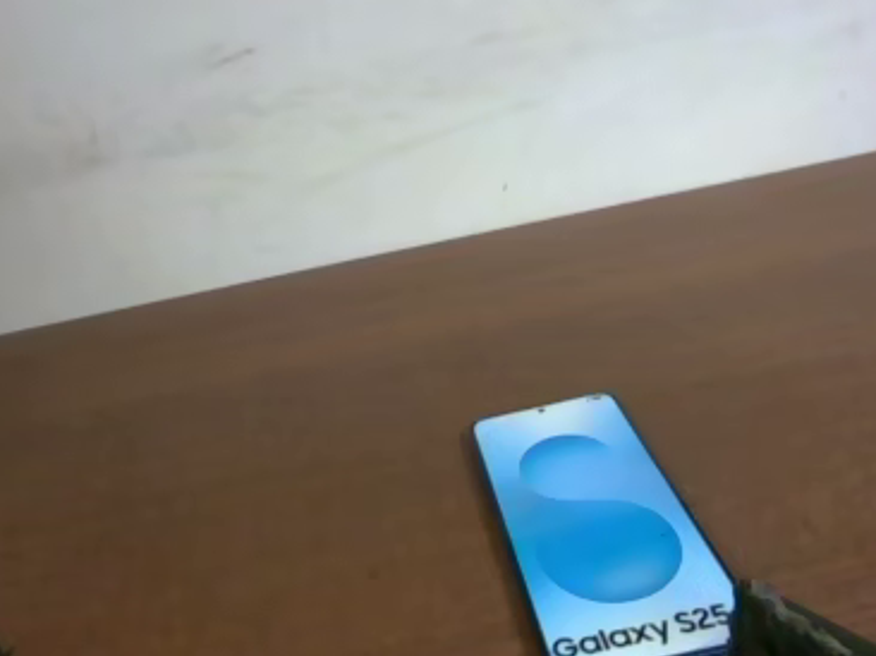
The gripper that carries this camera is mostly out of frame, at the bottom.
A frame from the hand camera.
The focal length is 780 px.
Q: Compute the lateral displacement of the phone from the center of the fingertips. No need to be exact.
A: right by 10 cm
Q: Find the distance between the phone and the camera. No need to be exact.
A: about 30 cm
